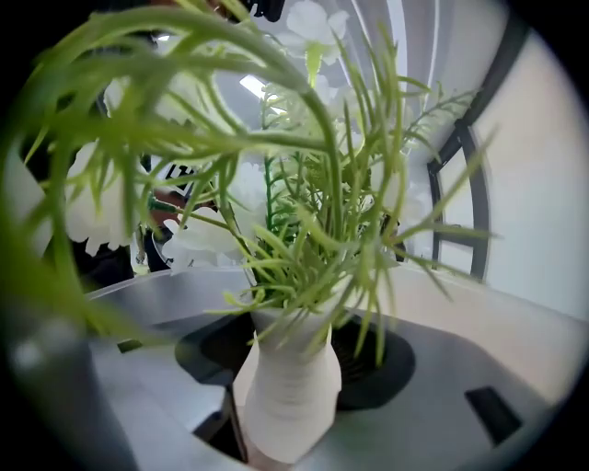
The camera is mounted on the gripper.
estimated depth of the surface at (409, 174)	1.38m.
